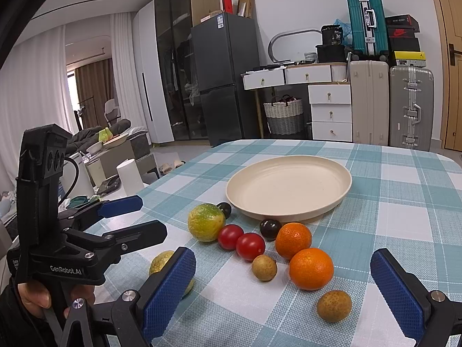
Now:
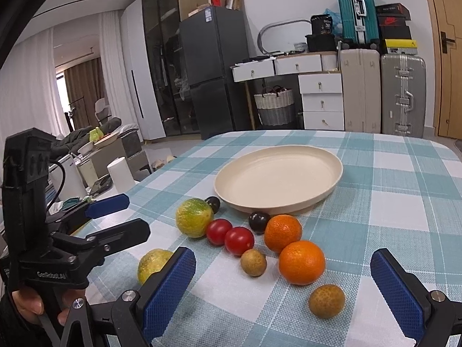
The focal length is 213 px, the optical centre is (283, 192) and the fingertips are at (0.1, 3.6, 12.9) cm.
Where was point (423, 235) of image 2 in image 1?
[427, 246]
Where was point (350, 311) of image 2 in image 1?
[356, 316]
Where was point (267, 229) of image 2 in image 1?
[278, 236]
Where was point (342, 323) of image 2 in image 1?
[348, 327]
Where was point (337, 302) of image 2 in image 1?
[344, 307]
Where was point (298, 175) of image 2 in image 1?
[308, 184]
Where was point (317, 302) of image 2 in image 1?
[326, 306]
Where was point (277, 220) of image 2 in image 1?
[288, 227]
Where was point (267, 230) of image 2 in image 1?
[278, 236]
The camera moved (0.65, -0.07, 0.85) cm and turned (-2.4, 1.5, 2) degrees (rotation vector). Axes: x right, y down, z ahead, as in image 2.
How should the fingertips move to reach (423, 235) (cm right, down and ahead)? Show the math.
Same point in image 1: (427, 246)
Lens distortion: too large to triangulate
Depth ≈ 19.9 cm
Right of the camera ≈ 15.8 cm
Down from the camera ≈ 4.9 cm
Offset = (right, down, depth) − fingertips = (15.8, 4.9, 19.9) − (0.1, 3.6, 12.9) = (15.7, 1.3, 7.0) cm
Between the fingers? no
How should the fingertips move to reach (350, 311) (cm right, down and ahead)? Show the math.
Same point in image 1: (356, 316)
Lens distortion: too large to triangulate
Depth ≈ 14.8 cm
Right of the camera ≈ 5.5 cm
Down from the camera ≈ 9.7 cm
Offset = (right, down, depth) − fingertips = (5.5, 9.7, 14.8) − (0.1, 3.6, 12.9) = (5.4, 6.1, 1.9) cm
Between the fingers? no
